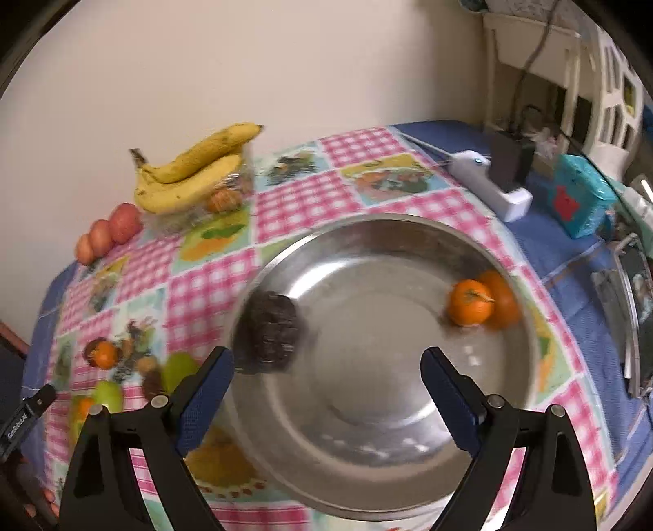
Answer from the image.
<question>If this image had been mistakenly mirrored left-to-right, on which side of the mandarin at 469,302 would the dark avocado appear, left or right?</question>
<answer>Right</answer>
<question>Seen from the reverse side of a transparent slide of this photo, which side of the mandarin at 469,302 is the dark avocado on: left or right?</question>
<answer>Right</answer>
